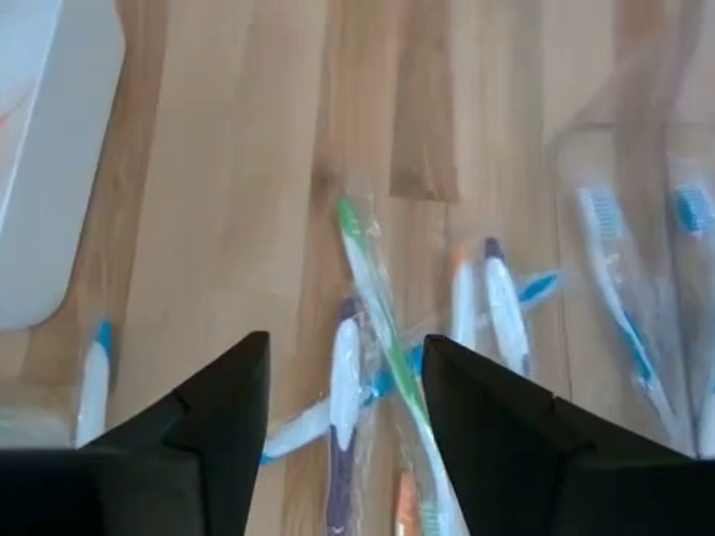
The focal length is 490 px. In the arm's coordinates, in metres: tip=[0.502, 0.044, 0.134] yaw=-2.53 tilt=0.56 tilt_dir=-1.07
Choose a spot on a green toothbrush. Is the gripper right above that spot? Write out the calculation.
Green toothbrush: pixel (376, 304)
Where the gripper would land: (303, 361)
Offset right in the image ≈ 0.037 m
Offset up in the image ≈ 0.029 m
Image right, in the arm's axes = (cos(yaw), sin(yaw)) = (cos(-2.53), sin(-2.53)) = (-0.819, -0.574)
Image up, in the arm's axes = (-sin(yaw), cos(yaw)) = (0.574, -0.819)
Move = offset right * image right + offset up * image up = 0.037 * (-0.819, -0.574) + 0.029 * (0.574, -0.819) = (-0.014, -0.045) m
New position = tip + move = (0.502, 0.044) + (-0.014, -0.045) = (0.488, -0.001) m
Length of the move = sqrt((-0.014)^2 + (-0.045)^2) = 0.047 m
Lined up (within 0.02 m)? 0.047 >= 0.02, so no
